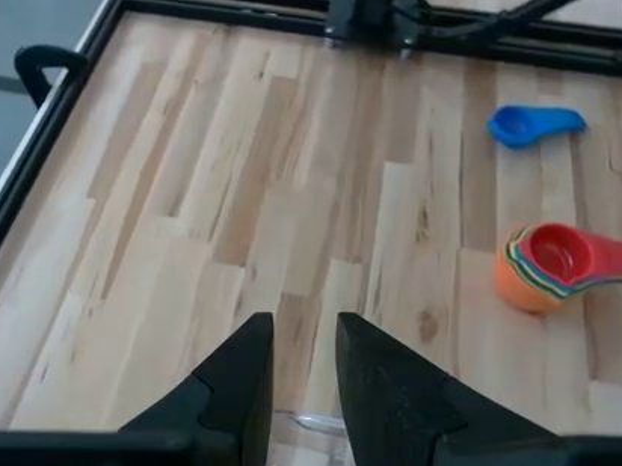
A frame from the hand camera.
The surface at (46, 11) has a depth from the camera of 199 centimeters.
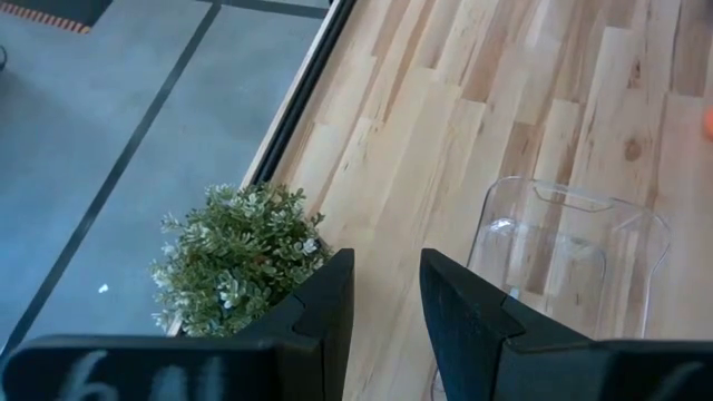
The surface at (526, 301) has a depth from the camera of 43 centimeters.
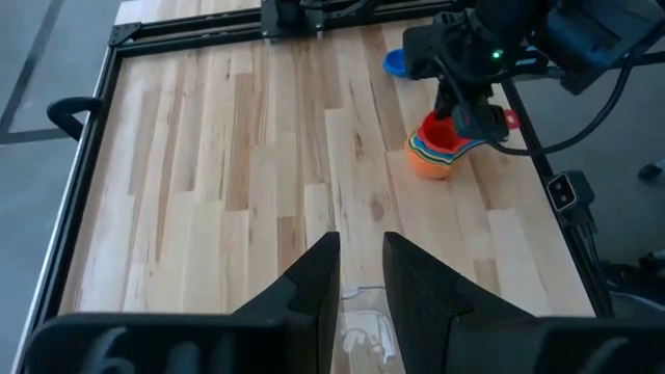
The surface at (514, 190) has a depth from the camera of 50 centimeters.
